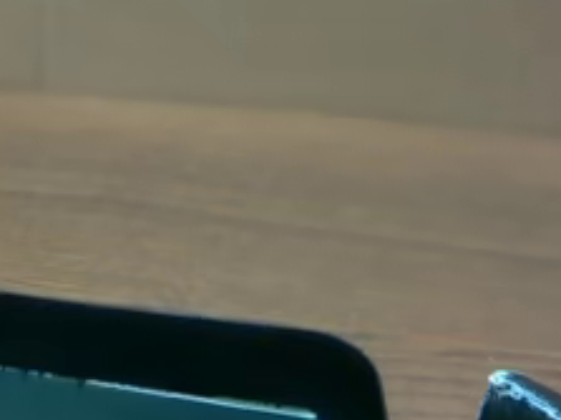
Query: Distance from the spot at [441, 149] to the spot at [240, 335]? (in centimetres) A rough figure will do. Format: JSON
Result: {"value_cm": 31}
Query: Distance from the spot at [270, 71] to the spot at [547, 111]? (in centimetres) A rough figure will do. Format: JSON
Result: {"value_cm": 20}
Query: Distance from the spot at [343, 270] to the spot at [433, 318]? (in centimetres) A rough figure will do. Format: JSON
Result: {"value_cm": 5}
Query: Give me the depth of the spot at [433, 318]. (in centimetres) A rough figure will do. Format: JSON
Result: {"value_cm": 44}
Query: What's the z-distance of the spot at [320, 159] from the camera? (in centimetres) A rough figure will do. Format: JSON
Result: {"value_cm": 58}
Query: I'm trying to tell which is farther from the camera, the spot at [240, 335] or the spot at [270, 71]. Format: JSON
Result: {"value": "spot at [270, 71]"}
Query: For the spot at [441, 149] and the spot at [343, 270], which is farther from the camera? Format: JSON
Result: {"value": "spot at [441, 149]"}
